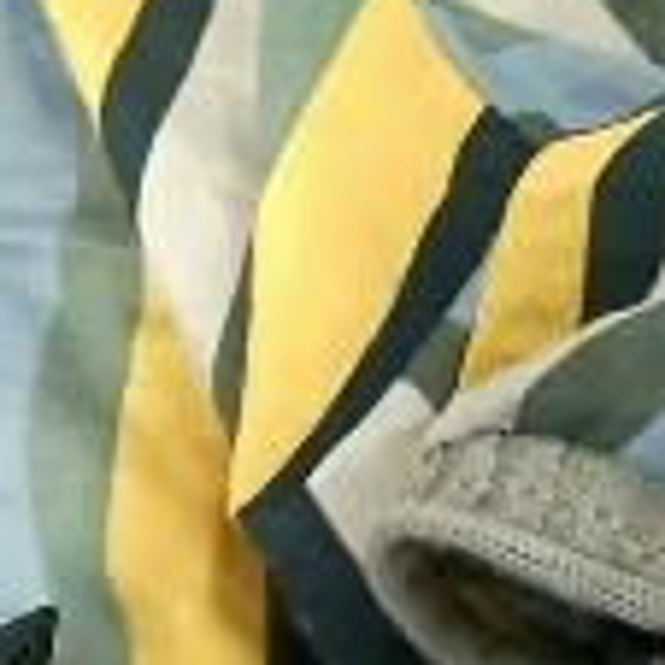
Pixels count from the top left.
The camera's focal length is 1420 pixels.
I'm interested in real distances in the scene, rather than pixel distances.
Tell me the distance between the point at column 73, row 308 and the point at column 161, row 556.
5.8 centimeters
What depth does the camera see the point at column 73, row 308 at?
26.6 centimeters
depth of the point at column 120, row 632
22.8 centimeters
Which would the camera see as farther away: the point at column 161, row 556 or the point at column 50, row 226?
the point at column 50, row 226
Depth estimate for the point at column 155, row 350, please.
25.6 centimeters
